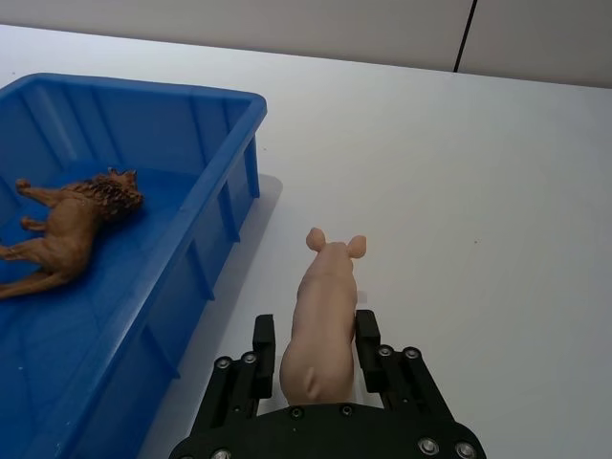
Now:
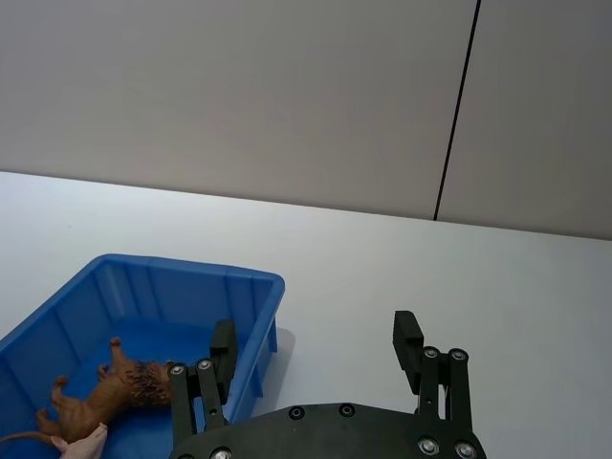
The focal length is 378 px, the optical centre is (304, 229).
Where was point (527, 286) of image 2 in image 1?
[564, 138]
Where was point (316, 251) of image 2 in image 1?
[311, 102]
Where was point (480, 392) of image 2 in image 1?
[503, 242]
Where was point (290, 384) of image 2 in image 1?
[273, 234]
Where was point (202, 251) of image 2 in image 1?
hidden
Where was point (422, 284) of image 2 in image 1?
[437, 135]
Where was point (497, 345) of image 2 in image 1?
[526, 196]
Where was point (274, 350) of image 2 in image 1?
[256, 195]
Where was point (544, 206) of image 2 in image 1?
[596, 48]
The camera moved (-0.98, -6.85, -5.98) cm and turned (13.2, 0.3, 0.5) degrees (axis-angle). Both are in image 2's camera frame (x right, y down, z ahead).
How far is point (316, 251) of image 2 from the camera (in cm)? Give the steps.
Match in image 1: (311, 102)
Lens distortion: small
Corrected for the turn = (311, 102) rotated by (-13.2, -0.3, -0.5) degrees = (308, 193)
Disparity in y = 193 - 251 = -58 px
Pixels from centre = 193 - 229 = -36 px
Depth = (focal length * move down - pixels from centre * move ahead) / disparity = (378 * (-6.85) - (-36) * (-5.98)) / (-58) = (-2589.3 - 215.28) / (-58) = -2804.58 / (-58) = 48.4 cm
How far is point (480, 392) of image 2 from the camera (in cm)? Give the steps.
Match in image 1: (503, 242)
Lens distortion: small
Corrected for the turn = (503, 242) rotated by (-13.2, -0.3, -0.5) degrees = (508, 329)
Disparity in y = 329 - 392 = -63 px
Pixels from centre = 329 - 229 = 100 px
Depth = (focal length * move down - pixels from centre * move ahead) / disparity = (378 * (-6.85) - 100 * (-5.98)) / (-63) = (-2589.3 - (-598)) / (-63) = -1991.3 / (-63) = 31.6 cm
